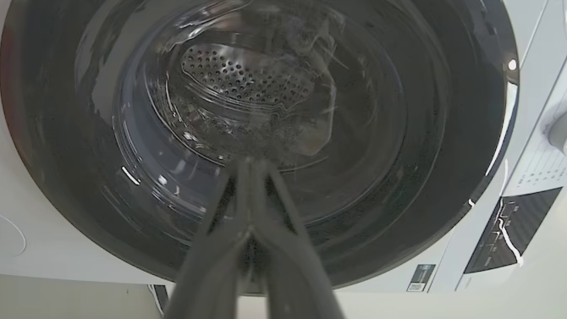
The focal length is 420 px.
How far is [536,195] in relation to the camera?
523 mm

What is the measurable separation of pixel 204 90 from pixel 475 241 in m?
0.403

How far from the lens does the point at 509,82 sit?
35.8 cm

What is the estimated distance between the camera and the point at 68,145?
43.8cm

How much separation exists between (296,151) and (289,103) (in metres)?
0.069

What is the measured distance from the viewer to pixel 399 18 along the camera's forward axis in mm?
342

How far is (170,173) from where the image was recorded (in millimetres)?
507

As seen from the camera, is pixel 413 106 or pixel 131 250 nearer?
pixel 413 106

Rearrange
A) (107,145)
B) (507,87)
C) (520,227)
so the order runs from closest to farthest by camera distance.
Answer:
1. (507,87)
2. (107,145)
3. (520,227)

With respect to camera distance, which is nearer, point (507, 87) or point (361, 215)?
point (507, 87)

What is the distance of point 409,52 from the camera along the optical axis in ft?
1.209

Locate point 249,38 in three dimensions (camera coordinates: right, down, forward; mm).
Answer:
(-36, -122, 411)

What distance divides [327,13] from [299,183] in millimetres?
237

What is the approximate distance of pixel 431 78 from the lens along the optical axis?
380mm

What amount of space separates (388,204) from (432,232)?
54 millimetres

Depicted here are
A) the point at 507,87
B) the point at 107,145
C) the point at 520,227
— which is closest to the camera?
the point at 507,87

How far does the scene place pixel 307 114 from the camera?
48.0 centimetres

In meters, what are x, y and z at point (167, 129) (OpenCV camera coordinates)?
(-0.139, -0.036, 0.489)

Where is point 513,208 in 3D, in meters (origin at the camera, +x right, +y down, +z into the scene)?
(0.278, 0.059, 0.535)

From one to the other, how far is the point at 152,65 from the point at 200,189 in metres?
0.176

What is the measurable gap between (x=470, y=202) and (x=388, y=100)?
0.459 feet

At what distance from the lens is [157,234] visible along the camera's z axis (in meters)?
0.520
